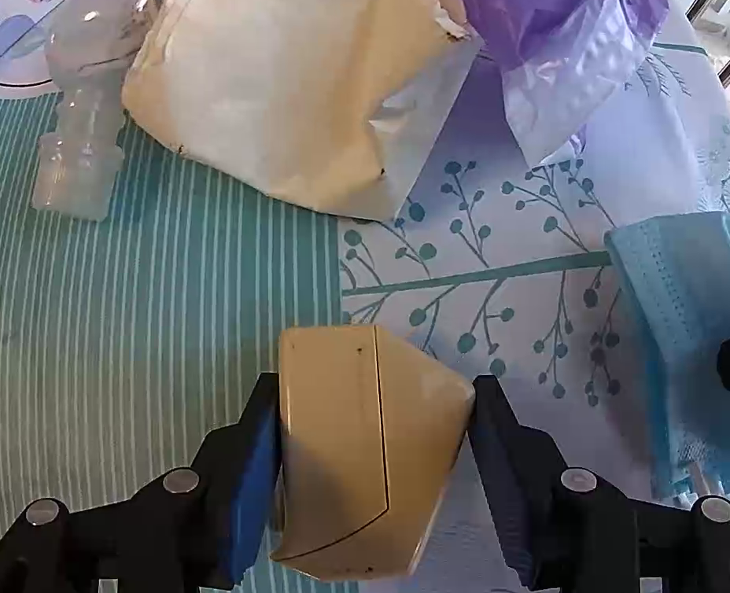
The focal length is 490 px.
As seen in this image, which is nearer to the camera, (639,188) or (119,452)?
(119,452)

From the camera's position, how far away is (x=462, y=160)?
0.505ft

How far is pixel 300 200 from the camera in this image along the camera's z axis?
0.436ft

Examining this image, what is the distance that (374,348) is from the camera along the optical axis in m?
0.113

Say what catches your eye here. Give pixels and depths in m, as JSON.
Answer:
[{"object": "table", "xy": [81, 283], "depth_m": 0.141}, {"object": "crushed tan carton", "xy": [368, 452], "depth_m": 0.105}]

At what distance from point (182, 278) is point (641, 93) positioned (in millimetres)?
191

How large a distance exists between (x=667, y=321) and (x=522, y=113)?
0.242 ft

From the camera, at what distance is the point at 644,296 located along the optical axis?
0.399 ft

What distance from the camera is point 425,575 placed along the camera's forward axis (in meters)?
0.126

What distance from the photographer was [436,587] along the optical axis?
4.93 inches

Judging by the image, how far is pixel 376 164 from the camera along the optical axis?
0.392ft

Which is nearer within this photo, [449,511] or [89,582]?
[89,582]

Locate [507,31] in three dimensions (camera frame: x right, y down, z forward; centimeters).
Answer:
(3.0, -5.5, 8.7)

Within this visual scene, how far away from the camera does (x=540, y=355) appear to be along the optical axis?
14.1cm

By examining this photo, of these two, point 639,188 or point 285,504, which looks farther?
point 639,188

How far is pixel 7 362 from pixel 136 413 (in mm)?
55

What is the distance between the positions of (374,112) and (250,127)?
0.033m

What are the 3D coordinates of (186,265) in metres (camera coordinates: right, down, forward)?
(-0.055, -0.009, 0.144)
